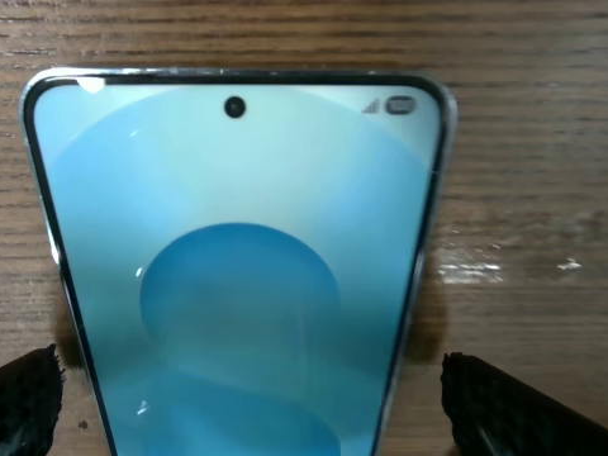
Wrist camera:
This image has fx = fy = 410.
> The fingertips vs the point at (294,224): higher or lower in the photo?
The fingertips are lower in the photo.
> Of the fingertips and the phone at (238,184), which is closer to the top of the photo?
The phone at (238,184) is closer to the top edge than the fingertips.
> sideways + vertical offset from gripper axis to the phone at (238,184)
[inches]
The lateral and vertical move bringing the gripper in line with the phone is 0.1 inches to the left and 1.8 inches up.
